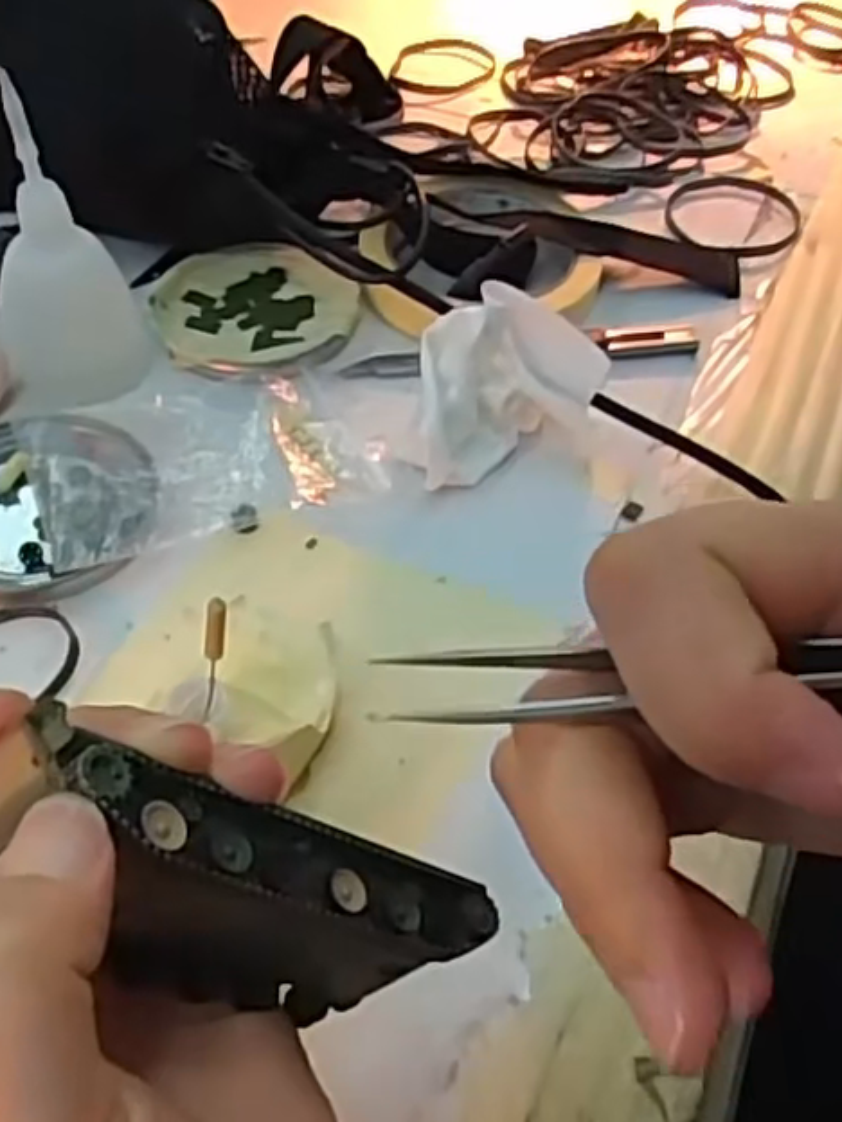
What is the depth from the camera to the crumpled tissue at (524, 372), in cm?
38.4
